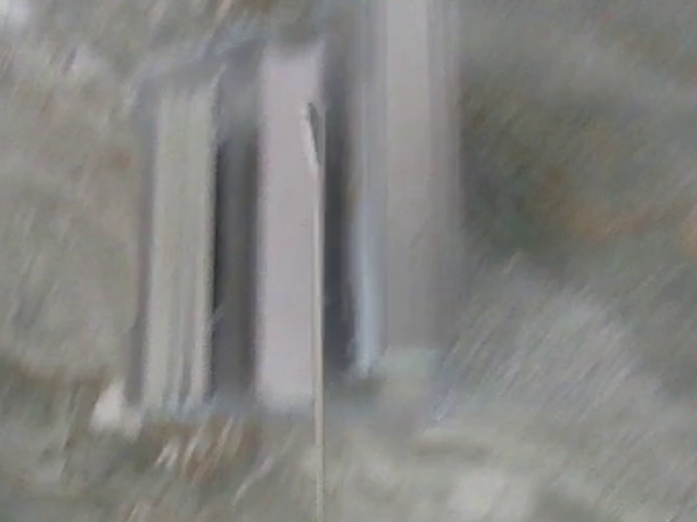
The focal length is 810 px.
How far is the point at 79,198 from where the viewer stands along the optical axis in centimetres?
29.9

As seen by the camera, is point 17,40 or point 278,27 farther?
point 17,40

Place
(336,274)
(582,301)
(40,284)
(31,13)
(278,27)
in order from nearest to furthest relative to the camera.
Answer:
(336,274)
(582,301)
(278,27)
(40,284)
(31,13)

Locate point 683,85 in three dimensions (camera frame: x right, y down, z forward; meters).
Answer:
(0.090, -0.047, 0.222)

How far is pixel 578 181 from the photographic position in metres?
0.229

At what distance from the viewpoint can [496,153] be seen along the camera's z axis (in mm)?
239

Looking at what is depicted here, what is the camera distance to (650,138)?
22.3 cm

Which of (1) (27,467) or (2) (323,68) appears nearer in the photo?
(2) (323,68)

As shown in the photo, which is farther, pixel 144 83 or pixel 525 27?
pixel 144 83

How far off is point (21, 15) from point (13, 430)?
16.9 centimetres

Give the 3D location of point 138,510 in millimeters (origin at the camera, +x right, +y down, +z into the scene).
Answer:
(-72, 85, 268)

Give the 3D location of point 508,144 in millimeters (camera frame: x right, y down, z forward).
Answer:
(46, -34, 238)

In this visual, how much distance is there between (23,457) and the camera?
0.954 feet

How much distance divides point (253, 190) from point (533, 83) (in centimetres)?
9.2

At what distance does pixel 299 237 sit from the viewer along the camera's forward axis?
19.1 centimetres

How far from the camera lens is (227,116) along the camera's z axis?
0.210m

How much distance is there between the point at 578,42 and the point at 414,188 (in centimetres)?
9.0

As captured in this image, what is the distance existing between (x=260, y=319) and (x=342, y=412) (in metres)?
0.064

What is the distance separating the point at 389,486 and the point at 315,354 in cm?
7.1

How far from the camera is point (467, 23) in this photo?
0.249m

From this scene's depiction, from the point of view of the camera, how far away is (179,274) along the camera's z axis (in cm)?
20.9

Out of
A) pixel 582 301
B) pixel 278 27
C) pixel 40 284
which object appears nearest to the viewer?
pixel 582 301

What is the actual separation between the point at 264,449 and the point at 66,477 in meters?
0.082
